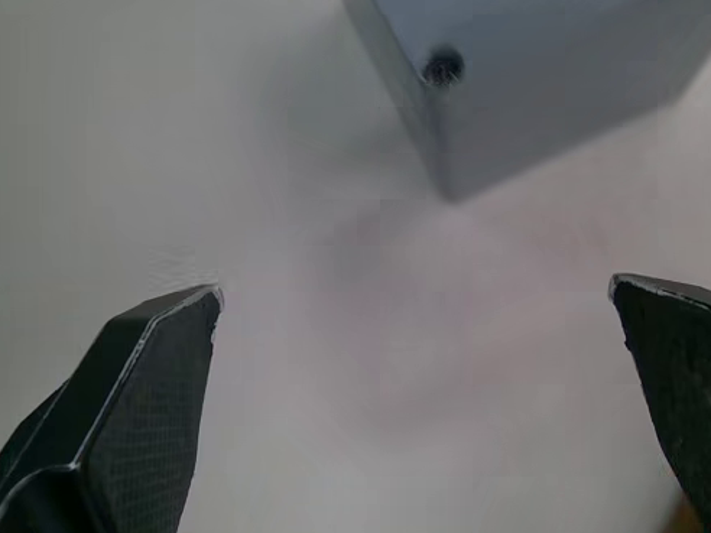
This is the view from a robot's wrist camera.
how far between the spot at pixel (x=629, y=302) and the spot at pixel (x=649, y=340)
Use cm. 0.8 cm.
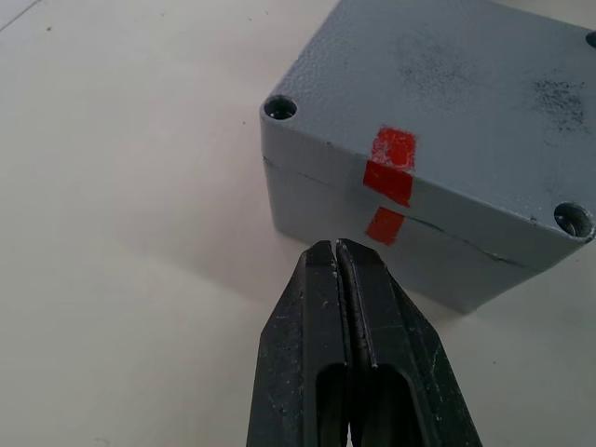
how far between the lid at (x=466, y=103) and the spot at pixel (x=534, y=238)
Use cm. 3.7 cm.
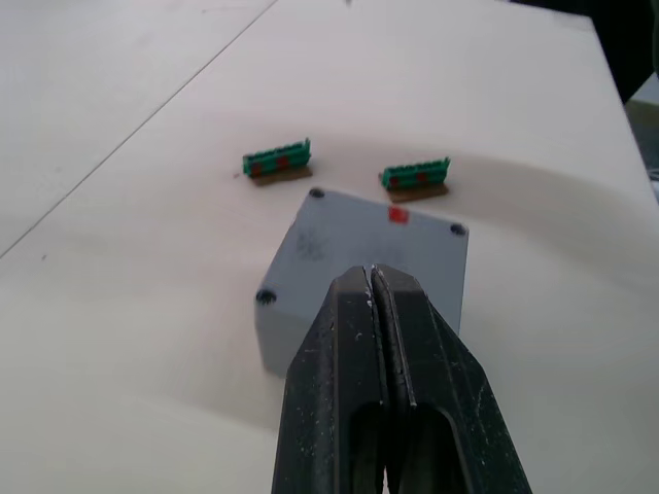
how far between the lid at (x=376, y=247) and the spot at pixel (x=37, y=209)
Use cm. 19.5 cm.
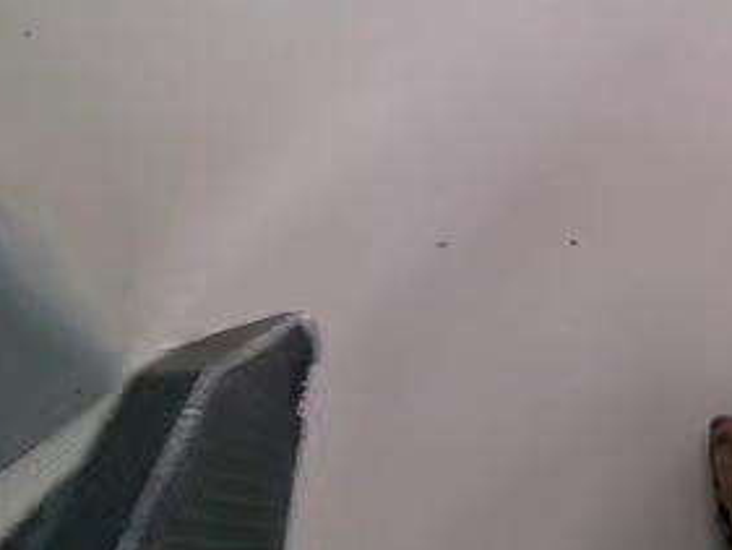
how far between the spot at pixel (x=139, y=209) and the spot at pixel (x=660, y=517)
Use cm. 8.8 cm.
